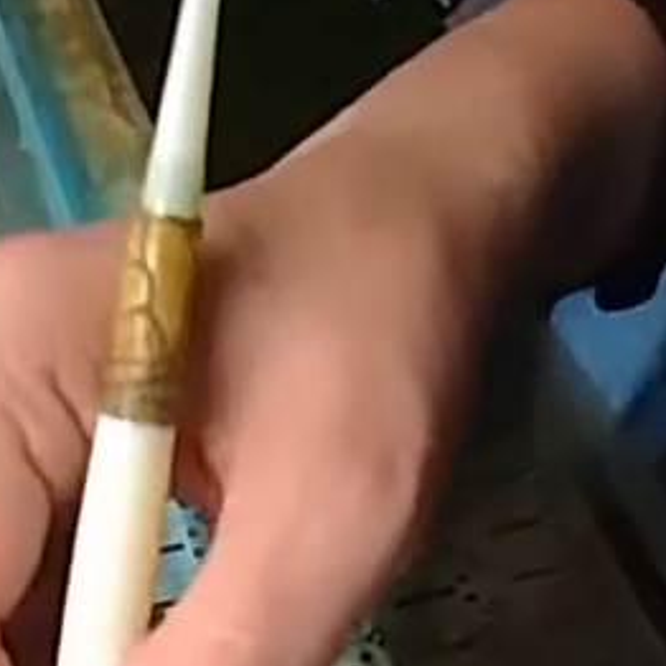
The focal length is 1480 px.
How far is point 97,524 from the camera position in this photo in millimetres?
183

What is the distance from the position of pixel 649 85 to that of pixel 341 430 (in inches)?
4.95

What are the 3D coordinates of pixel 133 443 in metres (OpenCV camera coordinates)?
(-0.024, 0.014, 0.180)

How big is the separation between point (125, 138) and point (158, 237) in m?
0.14

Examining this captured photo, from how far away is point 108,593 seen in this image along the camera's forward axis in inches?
7.16

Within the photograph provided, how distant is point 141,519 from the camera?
7.14 inches

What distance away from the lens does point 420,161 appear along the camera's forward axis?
0.738 feet

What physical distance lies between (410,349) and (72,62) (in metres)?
0.16

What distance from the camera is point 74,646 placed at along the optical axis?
0.18 metres

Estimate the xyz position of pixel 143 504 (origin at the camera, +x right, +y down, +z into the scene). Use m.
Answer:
(-0.023, 0.021, 0.181)

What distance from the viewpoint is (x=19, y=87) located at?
32.2cm

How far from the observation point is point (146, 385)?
179mm

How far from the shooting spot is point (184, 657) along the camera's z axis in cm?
17.3

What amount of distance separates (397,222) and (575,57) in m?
0.07

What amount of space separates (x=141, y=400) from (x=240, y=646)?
0.03m

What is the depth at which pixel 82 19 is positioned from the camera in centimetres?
33.0

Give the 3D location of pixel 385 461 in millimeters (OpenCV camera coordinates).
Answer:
(6, 16, 185)
